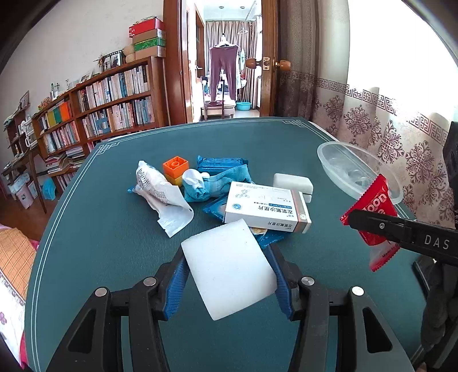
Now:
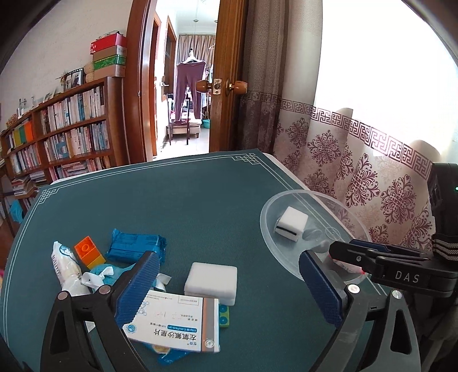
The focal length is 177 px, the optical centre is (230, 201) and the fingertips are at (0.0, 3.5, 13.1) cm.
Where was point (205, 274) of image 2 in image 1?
[287, 178]
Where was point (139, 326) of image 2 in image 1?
[244, 204]
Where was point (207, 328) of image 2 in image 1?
[299, 207]
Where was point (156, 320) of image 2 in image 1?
[258, 200]
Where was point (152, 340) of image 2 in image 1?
[258, 214]
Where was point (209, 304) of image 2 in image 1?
[296, 193]
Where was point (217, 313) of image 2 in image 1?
[303, 200]
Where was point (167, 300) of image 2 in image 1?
[264, 189]
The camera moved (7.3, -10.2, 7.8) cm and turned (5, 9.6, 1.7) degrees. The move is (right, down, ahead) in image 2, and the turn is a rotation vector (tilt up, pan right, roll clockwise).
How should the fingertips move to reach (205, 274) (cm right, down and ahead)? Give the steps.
In image 1: (287, 178)
Lens distortion: too large to triangulate
Depth: about 19.7 cm
Right of the camera: about -3.0 cm
Down from the camera: about 8.8 cm
Offset = (right, down, depth) - fingertips = (-3.0, 8.8, 19.7) - (0.0, 3.5, 13.1) = (-3.0, 5.3, 6.6) cm
Between the fingers? no
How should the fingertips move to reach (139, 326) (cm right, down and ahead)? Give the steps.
In image 1: (244, 204)
Lens distortion: too large to triangulate
Depth: about 12.5 cm
Right of the camera: about -9.1 cm
Down from the camera: about 12.4 cm
Offset = (right, down, depth) - fingertips = (-9.1, 12.4, 12.5) - (0.0, 3.5, 13.1) = (-9.1, 8.9, -0.6) cm
Between the fingers? no
